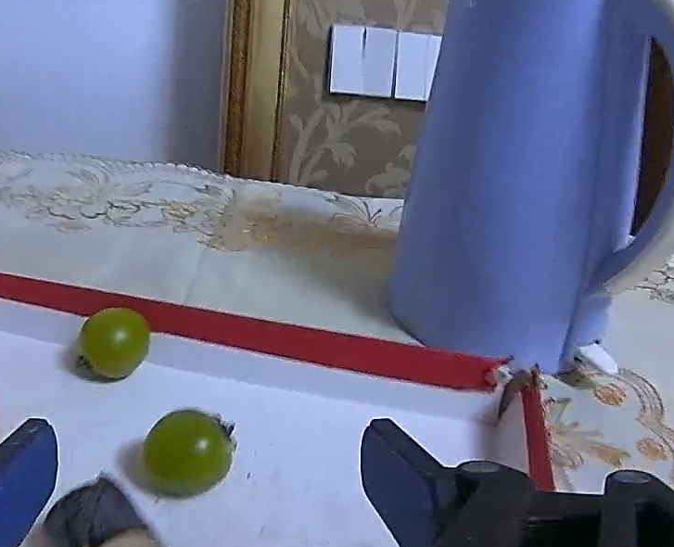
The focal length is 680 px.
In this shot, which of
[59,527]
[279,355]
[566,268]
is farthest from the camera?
[566,268]

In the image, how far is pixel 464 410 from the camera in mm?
334

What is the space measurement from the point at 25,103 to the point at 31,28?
11.2 centimetres

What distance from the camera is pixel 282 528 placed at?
10.14 inches

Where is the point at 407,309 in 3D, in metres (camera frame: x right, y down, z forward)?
(0.044, 0.022, 0.428)

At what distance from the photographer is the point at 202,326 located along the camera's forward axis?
1.123 ft

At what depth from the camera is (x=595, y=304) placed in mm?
380

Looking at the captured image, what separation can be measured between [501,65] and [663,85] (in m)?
0.745

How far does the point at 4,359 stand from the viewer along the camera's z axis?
1.081ft

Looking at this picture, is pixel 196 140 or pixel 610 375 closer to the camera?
pixel 610 375

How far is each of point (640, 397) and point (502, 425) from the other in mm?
119

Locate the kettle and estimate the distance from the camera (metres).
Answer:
(524,167), 0.358 metres

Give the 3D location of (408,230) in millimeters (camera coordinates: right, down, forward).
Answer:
(44, -26, 429)

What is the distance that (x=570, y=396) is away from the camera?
376 millimetres

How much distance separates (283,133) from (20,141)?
39.2 centimetres

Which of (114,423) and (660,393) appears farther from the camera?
(660,393)

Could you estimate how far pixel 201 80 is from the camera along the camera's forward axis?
942mm

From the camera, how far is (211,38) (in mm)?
921
